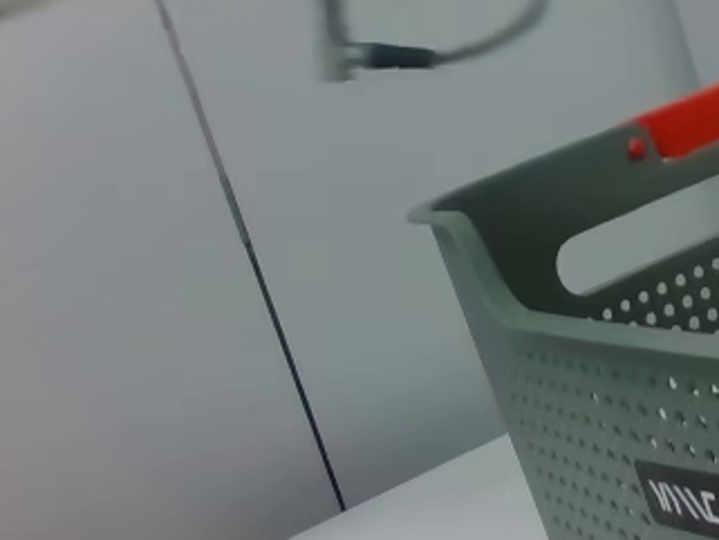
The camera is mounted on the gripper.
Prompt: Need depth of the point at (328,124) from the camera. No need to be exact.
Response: 0.89 m.

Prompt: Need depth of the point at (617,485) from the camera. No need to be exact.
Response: 0.43 m.

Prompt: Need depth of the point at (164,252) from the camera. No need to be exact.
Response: 0.88 m.

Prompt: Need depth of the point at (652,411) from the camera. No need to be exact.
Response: 0.39 m.

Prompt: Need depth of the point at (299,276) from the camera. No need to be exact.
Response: 0.90 m.

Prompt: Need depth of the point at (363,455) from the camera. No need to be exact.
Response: 0.92 m.

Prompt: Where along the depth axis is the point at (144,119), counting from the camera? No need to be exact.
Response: 0.87 m.

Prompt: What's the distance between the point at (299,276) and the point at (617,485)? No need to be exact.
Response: 0.49 m.

